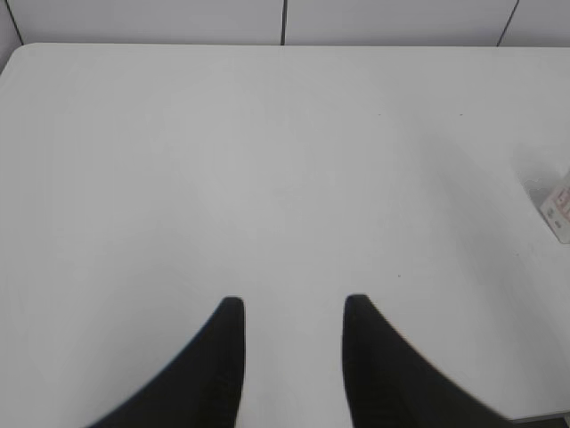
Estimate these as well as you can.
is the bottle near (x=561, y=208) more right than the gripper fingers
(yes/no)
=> Yes.
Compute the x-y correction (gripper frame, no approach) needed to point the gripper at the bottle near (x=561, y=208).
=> Right by 27 centimetres / down by 9 centimetres.
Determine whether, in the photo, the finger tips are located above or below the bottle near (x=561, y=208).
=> Below.
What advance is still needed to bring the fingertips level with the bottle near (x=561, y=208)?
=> 31 centimetres.
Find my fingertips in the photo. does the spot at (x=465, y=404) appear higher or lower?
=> Lower.
